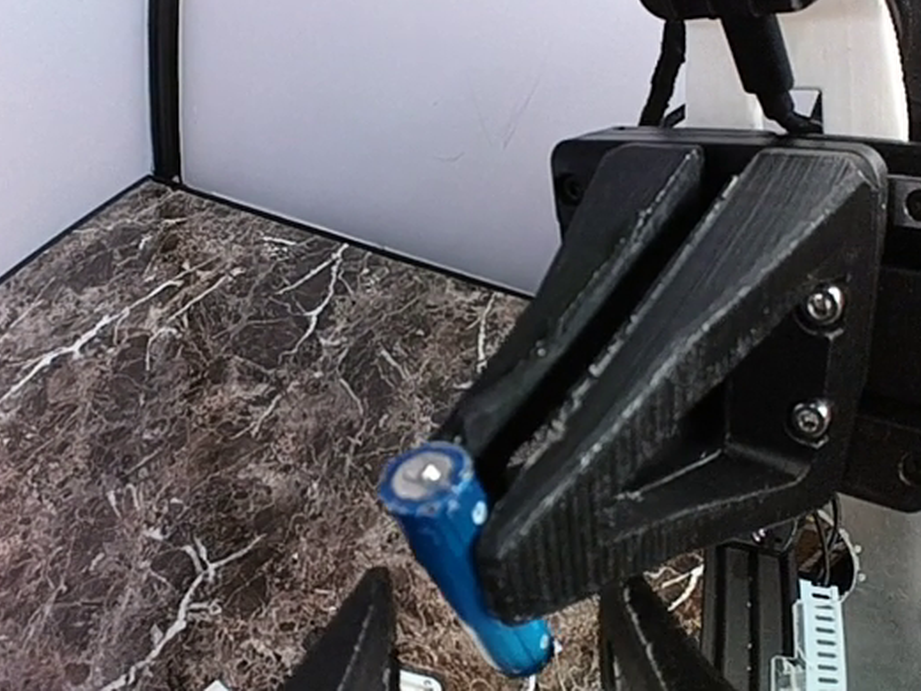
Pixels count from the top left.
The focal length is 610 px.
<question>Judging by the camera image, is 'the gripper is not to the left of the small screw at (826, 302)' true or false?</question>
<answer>false</answer>
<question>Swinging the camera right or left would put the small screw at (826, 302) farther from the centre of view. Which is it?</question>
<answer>left</answer>
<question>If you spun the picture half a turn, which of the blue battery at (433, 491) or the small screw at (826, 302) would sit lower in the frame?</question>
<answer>the small screw</answer>
